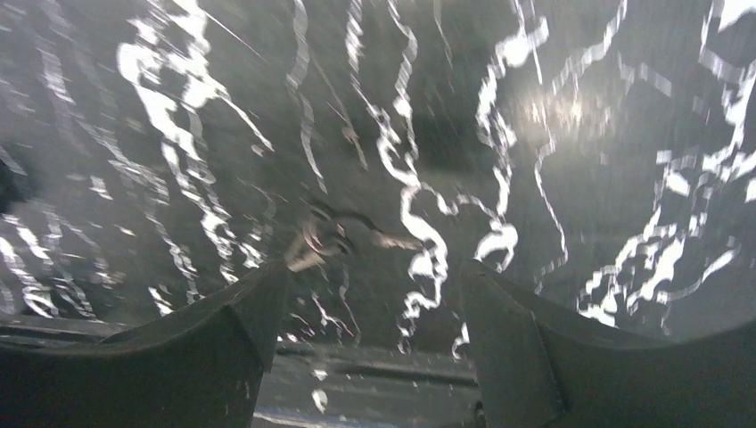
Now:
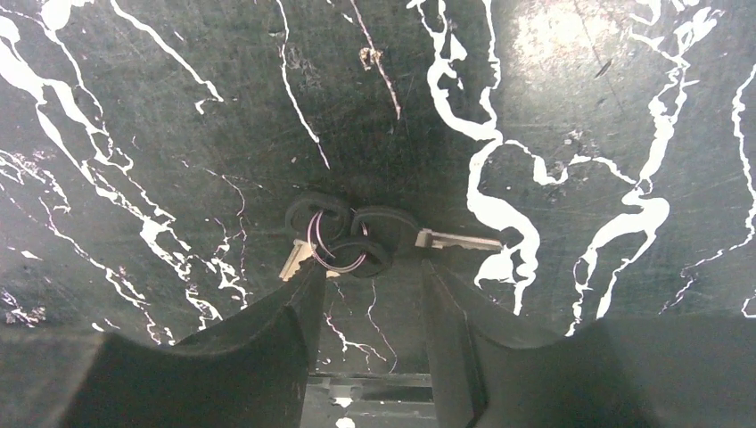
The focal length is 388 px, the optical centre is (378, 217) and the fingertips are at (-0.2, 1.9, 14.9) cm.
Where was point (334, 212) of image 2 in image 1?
[325, 217]
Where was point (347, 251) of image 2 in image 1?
[329, 244]
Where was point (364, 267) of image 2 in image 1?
[339, 256]
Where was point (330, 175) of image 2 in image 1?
[325, 195]
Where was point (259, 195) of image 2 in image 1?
[282, 204]
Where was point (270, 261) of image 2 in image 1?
[281, 249]
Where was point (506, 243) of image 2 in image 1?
[427, 248]
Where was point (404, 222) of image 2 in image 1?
[365, 227]
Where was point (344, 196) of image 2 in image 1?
[331, 208]
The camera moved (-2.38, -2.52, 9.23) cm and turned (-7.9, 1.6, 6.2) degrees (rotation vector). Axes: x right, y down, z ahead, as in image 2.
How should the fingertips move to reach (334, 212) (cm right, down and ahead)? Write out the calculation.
Same point in image 1: (325, 217)
Lens distortion: small
With the camera's turn undone = (325, 217) rotated by (7.9, -1.6, -6.2) degrees = (311, 170)
Parallax in y = 170 − 212 = -42 px
Pixels from centre = 170 − 217 = -47 px
Depth = (focal length × move down − pixels from centre × move ahead) / parallax = (388 × (-2.52) − (-47) × 9.23) / (-42) = (-977.76 − (-433.81)) / (-42) = -543.95 / (-42) = 13.0 cm
Right of the camera = (x − centre x) × depth / focal length = (334 − 378) × 13.0 / 388 = -1.5 cm
Down from the camera = (y − centre y) × depth / focal length = (212 − 217) × 13.0 / 388 = -0.2 cm
Offset = (right, down, depth) − fingertips = (-1.5, -0.2, 13.0) − (-0.2, 1.9, 14.9) = (-1.3, -2.1, -1.9) cm
Between the fingers? no
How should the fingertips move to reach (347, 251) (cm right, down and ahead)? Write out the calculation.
Same point in image 1: (329, 244)
Lens distortion: small
With the camera's turn undone = (329, 244) rotated by (7.9, -1.6, -6.2) degrees = (318, 196)
Parallax in y = 196 − 251 = -55 px
Pixels from centre = 196 − 217 = -21 px
Depth = (focal length × move down − pixels from centre × move ahead) / parallax = (388 × (-2.52) − (-21) × 9.23) / (-55) = (-977.76 − (-193.83)) / (-55) = -783.93 / (-55) = 14.3 cm
Right of the camera = (x − centre x) × depth / focal length = (347 − 378) × 14.3 / 388 = -1.1 cm
Down from the camera = (y − centre y) × depth / focal length = (251 − 217) × 14.3 / 388 = 1.3 cm
Offset = (right, down, depth) − fingertips = (-1.1, 1.3, 14.3) − (-0.2, 1.9, 14.9) = (-0.9, -0.6, -0.6) cm
Between the fingers? yes
